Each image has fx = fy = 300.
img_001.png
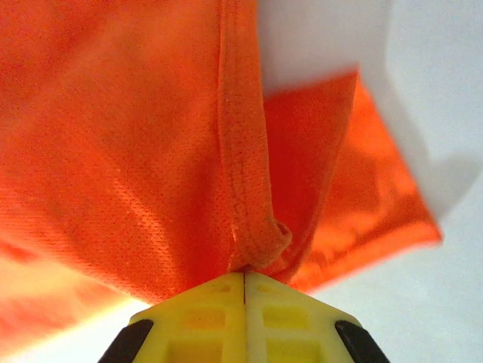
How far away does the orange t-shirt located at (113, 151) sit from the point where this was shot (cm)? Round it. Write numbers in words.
thirteen centimetres
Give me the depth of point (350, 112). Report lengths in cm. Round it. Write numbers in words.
sixteen centimetres
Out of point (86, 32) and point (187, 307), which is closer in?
point (187, 307)
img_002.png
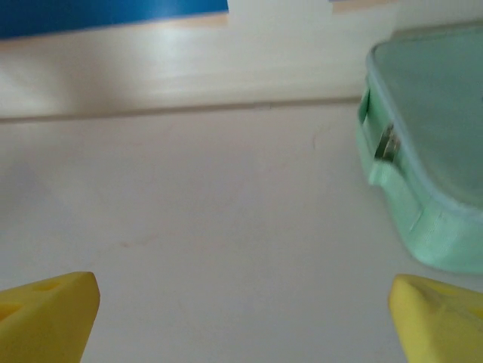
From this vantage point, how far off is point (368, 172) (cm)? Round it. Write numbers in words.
twenty-nine centimetres
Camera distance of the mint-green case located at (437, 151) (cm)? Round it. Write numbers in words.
twenty-three centimetres
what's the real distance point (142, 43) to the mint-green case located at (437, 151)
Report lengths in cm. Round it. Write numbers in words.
thirty-nine centimetres
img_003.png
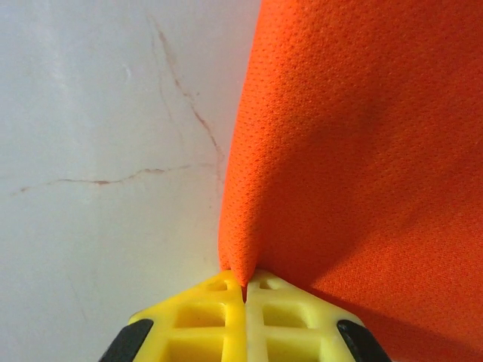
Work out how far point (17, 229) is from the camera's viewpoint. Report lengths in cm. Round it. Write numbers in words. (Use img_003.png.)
nine centimetres
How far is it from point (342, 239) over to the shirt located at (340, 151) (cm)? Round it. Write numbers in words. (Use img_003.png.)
three centimetres
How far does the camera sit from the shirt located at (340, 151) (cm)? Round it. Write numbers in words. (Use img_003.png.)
eight centimetres
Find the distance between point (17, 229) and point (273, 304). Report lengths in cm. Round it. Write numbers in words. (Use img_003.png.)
eight centimetres
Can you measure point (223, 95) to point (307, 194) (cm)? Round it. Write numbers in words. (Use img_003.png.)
four centimetres
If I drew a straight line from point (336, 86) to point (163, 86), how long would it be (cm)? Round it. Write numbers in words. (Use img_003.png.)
four centimetres
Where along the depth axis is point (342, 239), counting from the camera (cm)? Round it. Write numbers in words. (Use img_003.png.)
nine centimetres
